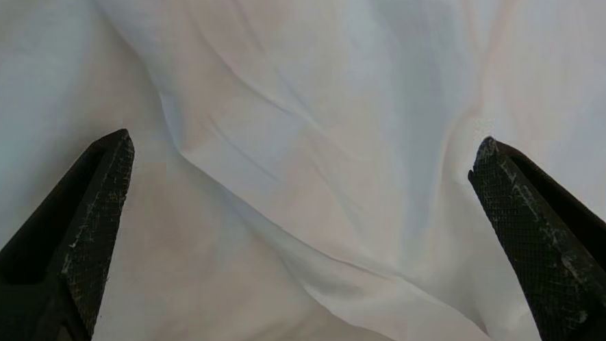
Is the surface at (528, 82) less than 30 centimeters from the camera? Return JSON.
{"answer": true}
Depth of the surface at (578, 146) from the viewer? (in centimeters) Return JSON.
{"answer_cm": 26.2}
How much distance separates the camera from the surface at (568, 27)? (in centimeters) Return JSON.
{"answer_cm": 25.2}
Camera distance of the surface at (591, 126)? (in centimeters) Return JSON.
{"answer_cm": 26.9}
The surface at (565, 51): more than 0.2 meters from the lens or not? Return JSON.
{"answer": true}
